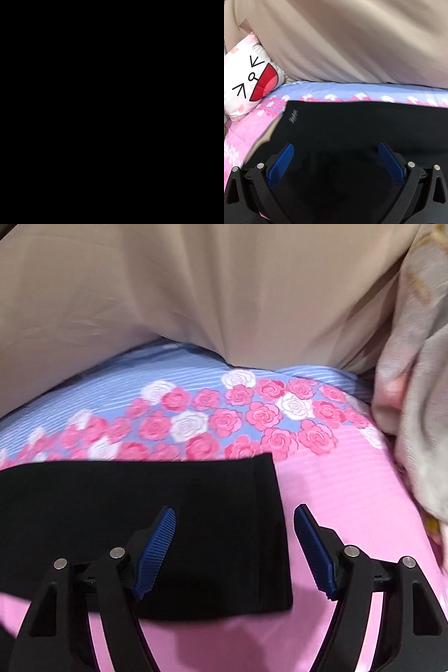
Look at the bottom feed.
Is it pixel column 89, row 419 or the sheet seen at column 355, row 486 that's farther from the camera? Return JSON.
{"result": "pixel column 89, row 419"}
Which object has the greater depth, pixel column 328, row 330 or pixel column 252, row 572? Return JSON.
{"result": "pixel column 328, row 330"}
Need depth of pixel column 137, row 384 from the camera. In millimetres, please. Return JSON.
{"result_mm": 249}
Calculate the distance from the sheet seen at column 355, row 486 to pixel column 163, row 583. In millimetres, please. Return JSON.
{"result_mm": 177}
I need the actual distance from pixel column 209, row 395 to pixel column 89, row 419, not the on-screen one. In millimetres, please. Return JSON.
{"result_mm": 155}
